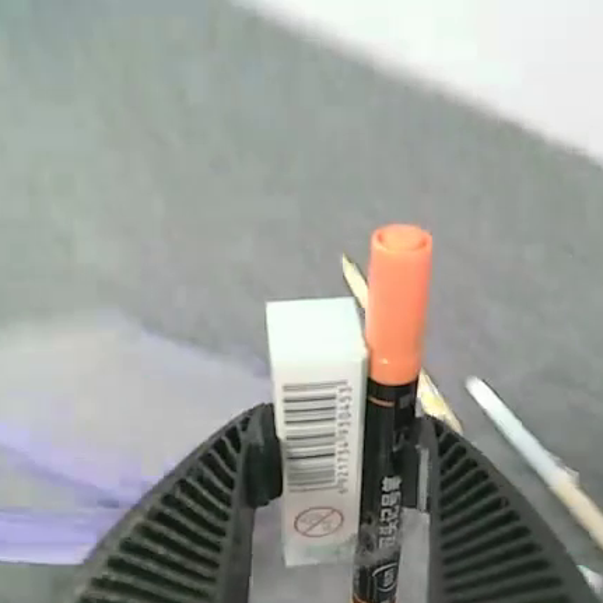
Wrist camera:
Question: how far away is the white pen near [549, 470] from the orange marker near [392, 316]
Round it.
Answer: Roughly 31 cm.

Question: Which is the more faraway one, the white eraser near [316, 400] or the white pen near [549, 470]?
Answer: The white pen is more distant.

